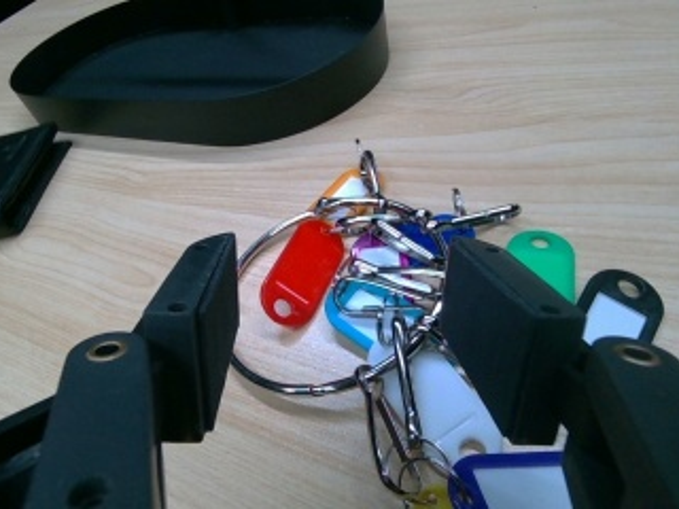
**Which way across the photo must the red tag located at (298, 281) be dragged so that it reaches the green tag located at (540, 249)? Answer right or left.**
right

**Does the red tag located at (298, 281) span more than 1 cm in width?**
yep

